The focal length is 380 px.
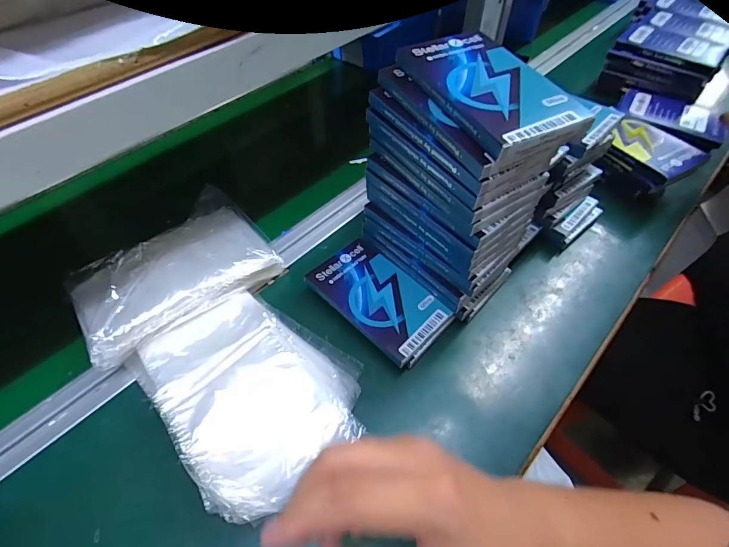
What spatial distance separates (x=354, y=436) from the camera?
0.310 meters

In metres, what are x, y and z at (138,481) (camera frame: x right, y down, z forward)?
(-0.199, 0.182, 0.338)

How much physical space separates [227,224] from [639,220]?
498 millimetres

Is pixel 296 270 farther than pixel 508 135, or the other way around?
pixel 296 270

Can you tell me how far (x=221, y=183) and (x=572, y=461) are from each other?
3.143ft

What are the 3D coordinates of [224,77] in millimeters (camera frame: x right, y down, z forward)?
(-110, -154, 302)

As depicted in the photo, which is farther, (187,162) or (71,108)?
(187,162)

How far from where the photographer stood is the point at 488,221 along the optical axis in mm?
291

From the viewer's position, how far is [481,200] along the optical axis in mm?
269

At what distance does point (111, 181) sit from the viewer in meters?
0.522

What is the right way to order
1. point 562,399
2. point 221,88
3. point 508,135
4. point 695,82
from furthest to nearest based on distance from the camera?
point 695,82 → point 562,399 → point 221,88 → point 508,135

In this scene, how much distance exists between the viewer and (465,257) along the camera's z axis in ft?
1.017

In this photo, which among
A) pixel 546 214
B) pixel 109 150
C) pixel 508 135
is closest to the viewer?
pixel 508 135

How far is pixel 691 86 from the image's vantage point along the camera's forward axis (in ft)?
1.853

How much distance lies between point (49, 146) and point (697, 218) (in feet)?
2.471

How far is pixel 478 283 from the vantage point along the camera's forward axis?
1.115 ft

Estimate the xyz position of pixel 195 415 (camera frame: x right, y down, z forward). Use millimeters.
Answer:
(-133, 112, 303)

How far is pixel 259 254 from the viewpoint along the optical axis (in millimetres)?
405

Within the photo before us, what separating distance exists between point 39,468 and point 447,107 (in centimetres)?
42.5

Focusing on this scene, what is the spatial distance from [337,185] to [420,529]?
1.402 ft

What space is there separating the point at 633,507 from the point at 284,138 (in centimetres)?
76.7

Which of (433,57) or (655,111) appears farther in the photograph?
(655,111)

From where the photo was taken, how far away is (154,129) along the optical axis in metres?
0.285
